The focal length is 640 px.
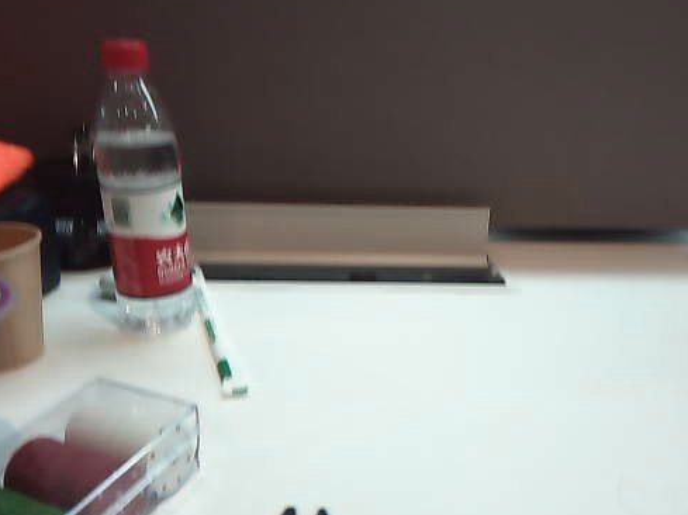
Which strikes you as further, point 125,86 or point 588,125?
point 588,125

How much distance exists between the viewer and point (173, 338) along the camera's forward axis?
540 millimetres

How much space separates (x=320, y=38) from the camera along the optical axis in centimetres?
67.1

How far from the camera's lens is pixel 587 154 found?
72.6 centimetres

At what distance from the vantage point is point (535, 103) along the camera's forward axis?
69.9cm

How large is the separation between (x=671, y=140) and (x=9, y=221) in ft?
2.240

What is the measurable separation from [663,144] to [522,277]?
23.0cm

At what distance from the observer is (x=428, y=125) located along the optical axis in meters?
0.710

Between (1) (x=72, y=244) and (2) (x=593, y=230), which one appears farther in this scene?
(2) (x=593, y=230)

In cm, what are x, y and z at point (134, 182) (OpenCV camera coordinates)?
(-16.0, -5.7, 49.8)

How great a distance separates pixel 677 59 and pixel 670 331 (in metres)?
0.304

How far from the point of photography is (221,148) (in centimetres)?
72.3

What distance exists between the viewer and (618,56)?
677 mm

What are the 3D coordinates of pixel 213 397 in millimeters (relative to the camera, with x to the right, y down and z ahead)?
(-93, 100, 457)

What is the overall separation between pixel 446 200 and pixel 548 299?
18.3 centimetres

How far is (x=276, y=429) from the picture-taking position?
0.422m

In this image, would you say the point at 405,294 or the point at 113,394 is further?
the point at 405,294
